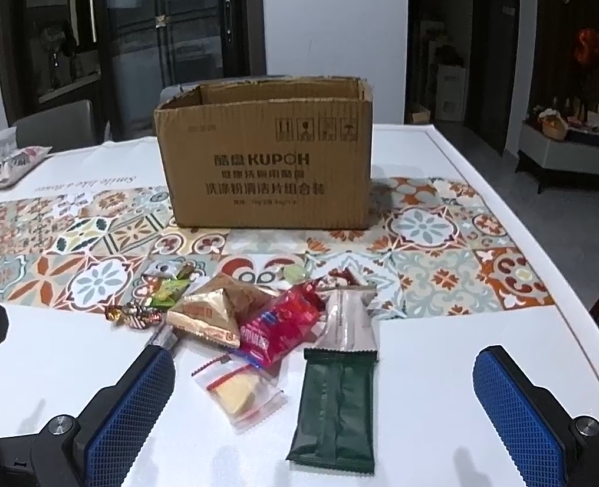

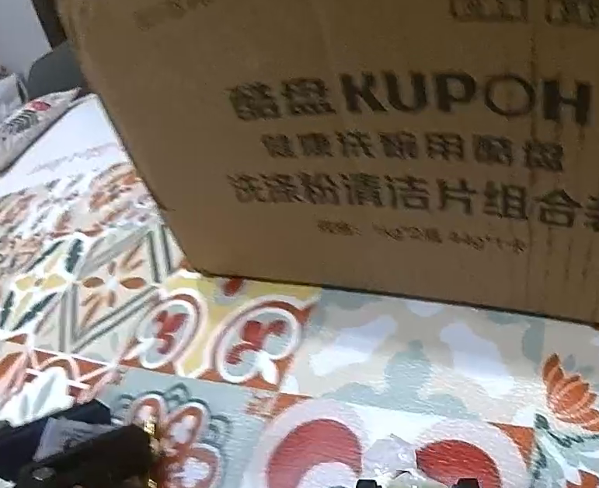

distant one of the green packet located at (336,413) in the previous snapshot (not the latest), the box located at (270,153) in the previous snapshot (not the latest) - the box
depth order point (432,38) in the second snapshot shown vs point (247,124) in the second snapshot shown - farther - point (247,124) in the second snapshot shown
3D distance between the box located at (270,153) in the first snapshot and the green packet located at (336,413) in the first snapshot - 0.256m
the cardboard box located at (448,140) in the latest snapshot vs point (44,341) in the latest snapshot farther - point (44,341) in the latest snapshot
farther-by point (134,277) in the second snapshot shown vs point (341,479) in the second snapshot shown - 0.126m
